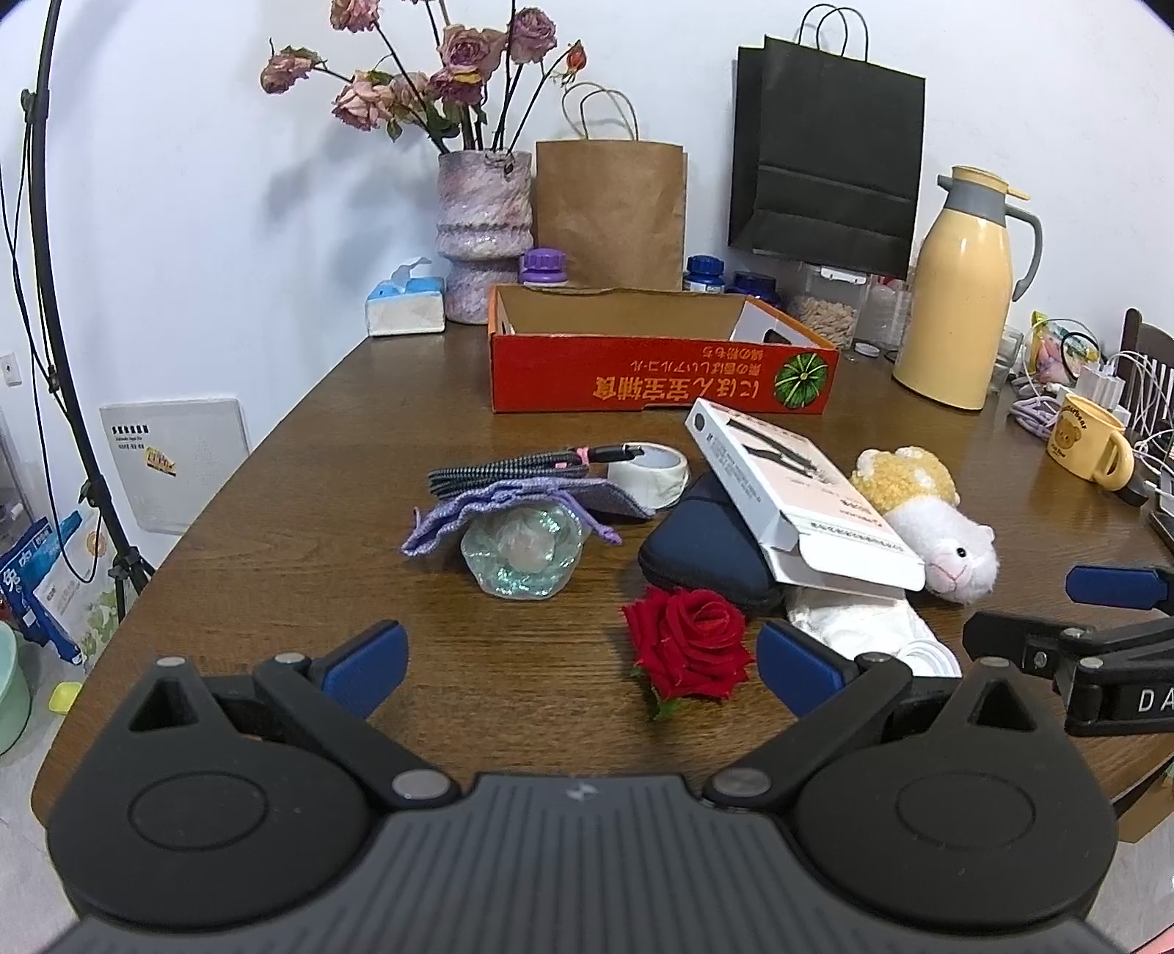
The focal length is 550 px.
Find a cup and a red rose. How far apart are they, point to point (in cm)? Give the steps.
Cup: at (524, 555), depth ≈ 25.9 cm
Red rose: at (690, 646), depth ≈ 21.3 cm
Gap in the image plane ≈ 7.8 cm
Depth gap = 25.9 - 21.3 = 4.6 cm
Distance = sqrt(gap in the image plane^2 + depth gap^2) = sqrt(7.8^2 + 4.6^2) = 9.1 cm
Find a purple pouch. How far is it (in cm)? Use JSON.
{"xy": [489, 495], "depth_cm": 23.6}
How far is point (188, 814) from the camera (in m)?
0.04
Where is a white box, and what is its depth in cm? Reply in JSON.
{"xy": [792, 492], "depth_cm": 25.9}
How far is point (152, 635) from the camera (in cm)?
22.1
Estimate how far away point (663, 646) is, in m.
0.21
